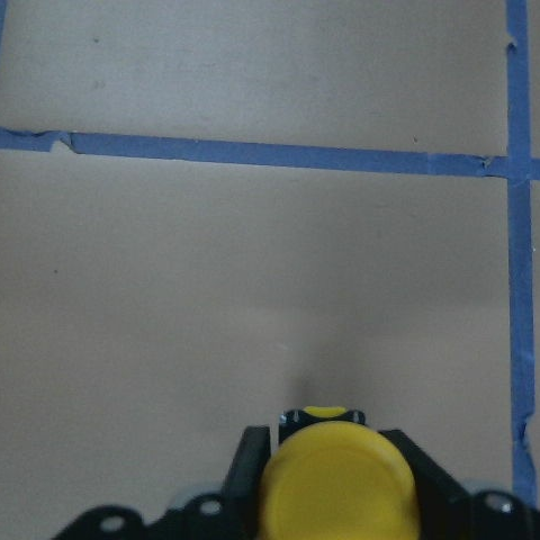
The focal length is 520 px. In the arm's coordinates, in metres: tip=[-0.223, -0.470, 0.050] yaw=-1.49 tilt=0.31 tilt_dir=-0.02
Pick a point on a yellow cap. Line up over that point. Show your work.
Yellow cap: at (336, 484)
Spot straight below the gripper: (324, 458)
Error right in the picture ≈ 0.001 m
Error up in the picture ≈ -0.003 m
Picture right, in the arm's axes = (cos(yaw), sin(yaw)) = (cos(-1.49), sin(-1.49)) = (0.081, -0.997)
Picture up, in the arm's axes = (-sin(yaw), cos(yaw)) = (0.997, 0.081)
Move = error right * picture right + error up * picture up = 0.001 * (0.081, -0.997) + (-0.003) * (0.997, 0.081) = (-0.003, -0.001) m
Goal = tip + move = (-0.223, -0.470) + (-0.003, -0.001) = (-0.226, -0.471) m
Length of the move = sqrt((-0.003)^2 + (-0.001)^2) = 0.003 m
Lined up before moving (within 0.02 m)? 0.003 < 0.02, so yes
